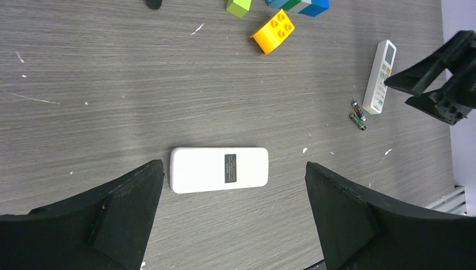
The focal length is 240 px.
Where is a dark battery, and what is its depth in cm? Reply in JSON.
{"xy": [352, 116], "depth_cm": 44.6}
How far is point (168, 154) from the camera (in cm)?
29.2
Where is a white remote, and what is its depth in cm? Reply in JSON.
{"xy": [375, 92], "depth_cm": 45.5}
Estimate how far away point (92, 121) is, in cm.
25.6
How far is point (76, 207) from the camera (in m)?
0.076
